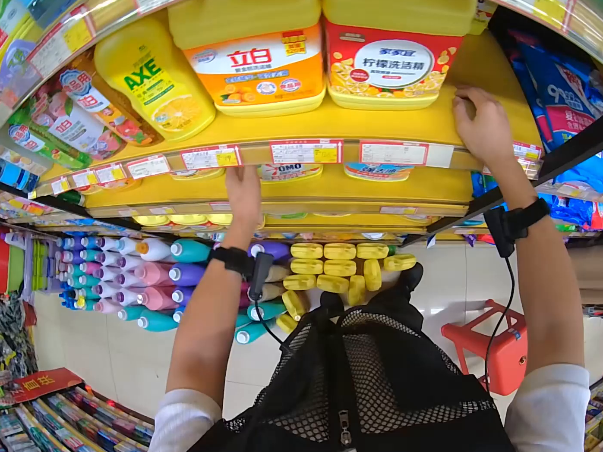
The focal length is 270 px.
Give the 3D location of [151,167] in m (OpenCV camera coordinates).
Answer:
(-0.241, -0.094, 0.368)

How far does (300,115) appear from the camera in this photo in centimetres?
32.8

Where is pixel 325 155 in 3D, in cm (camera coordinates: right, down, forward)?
(3.0, -9.1, 33.5)

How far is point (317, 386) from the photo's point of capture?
24.2 centimetres

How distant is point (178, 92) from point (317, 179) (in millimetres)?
370

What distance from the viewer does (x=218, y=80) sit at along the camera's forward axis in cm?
25.8

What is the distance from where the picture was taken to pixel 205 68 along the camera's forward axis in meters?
0.234

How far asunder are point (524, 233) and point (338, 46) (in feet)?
0.959

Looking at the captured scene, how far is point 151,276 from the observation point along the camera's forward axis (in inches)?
46.46

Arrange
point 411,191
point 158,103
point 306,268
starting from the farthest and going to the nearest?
point 306,268 → point 411,191 → point 158,103

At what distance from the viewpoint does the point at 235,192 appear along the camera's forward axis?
41.9cm

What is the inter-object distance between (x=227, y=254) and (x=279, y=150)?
167mm

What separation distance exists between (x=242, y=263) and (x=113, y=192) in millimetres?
511

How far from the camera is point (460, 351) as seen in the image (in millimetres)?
1044

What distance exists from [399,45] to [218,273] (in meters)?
0.352

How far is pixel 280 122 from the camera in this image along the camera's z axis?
13.14 inches

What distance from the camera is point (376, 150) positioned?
32.3cm

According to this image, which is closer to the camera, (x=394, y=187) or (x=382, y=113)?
(x=382, y=113)

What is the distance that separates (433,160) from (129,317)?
1.449 metres

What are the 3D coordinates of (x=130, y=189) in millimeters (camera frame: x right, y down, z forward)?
(-471, -103, 613)

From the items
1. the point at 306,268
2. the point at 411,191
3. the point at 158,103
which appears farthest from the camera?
the point at 306,268

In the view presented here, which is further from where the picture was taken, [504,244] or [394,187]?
[394,187]
